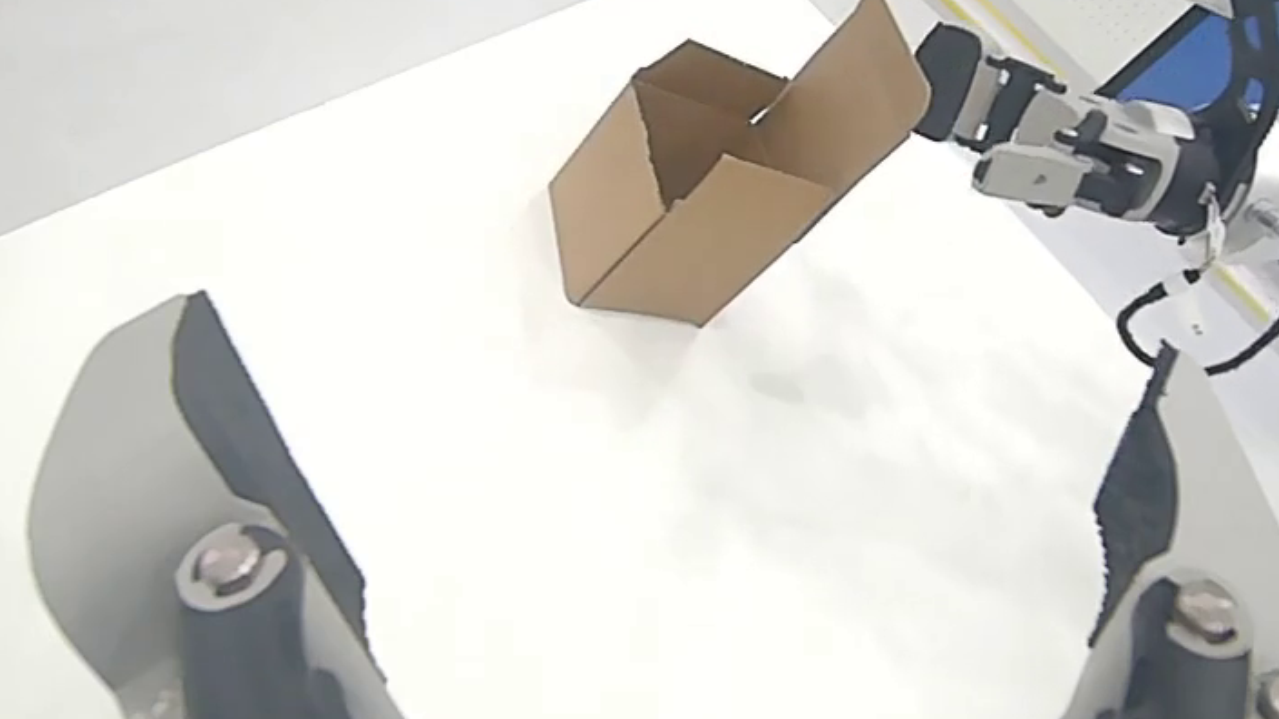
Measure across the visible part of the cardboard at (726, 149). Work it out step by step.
Real size ≈ 11.4 cm
Opposite edges: (648, 66), (804, 233)
Size in pixels = √((804 − 648)² + (233 − 66)²) = 229 px
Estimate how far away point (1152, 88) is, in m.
2.969
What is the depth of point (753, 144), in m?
0.461
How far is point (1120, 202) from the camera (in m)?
0.389
